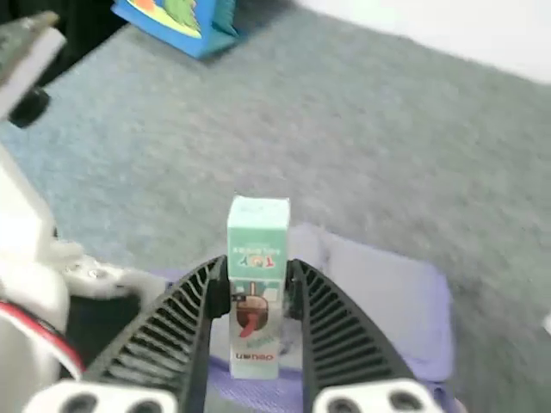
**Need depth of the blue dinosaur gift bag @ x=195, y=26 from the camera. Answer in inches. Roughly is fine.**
21

